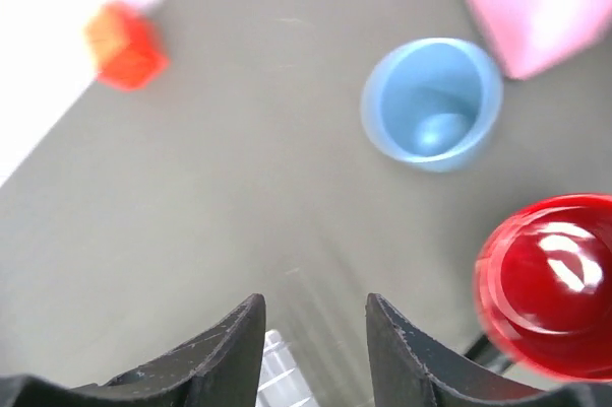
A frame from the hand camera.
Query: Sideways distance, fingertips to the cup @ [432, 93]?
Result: right: 0.087 m
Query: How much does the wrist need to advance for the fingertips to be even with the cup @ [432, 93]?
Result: around 0.205 m
